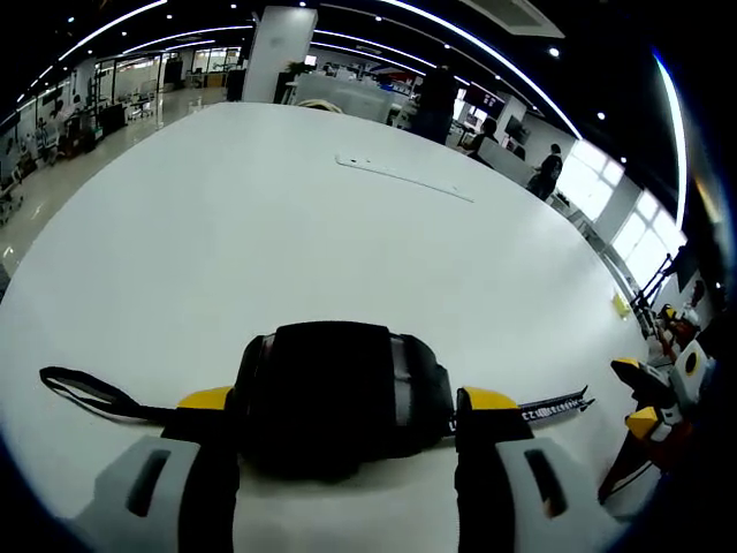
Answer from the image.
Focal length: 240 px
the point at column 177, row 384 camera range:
104 mm
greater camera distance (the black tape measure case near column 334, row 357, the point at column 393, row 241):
the point at column 393, row 241
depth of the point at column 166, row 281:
144 mm
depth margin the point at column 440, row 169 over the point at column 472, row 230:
198 mm
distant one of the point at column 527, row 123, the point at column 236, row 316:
the point at column 527, row 123
